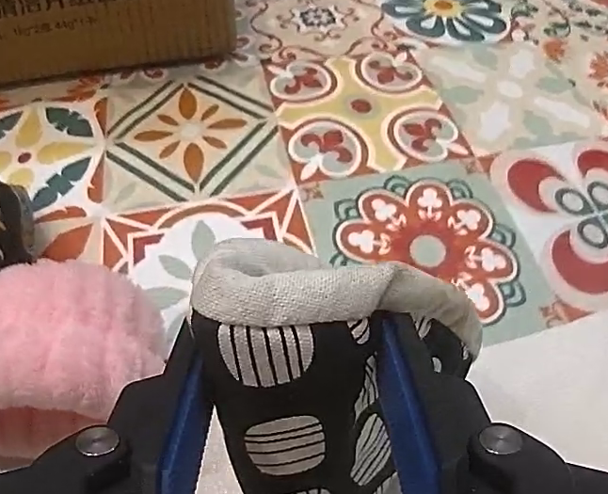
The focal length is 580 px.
Depth order question: does the tile-patterned cloth at pixel (476, 133) come after point (365, 460) going away from the camera?
A. Yes
B. No
A. Yes
Depth order question: does point (308, 294) come after point (79, 339) going away from the camera?
A. Yes
B. No
B. No
Depth order question: does point (198, 32) come after point (397, 22) going away from the camera?
A. No
B. Yes
A. No
Depth order question: does point (236, 70) come after point (538, 172) going away from the camera?
A. Yes
B. No
A. Yes
How far apart are point (198, 32) and the tile-patterned cloth at pixel (476, 133) in real space, point to point?
A. 12.0 inches
B. 6.4 inches
B. 6.4 inches
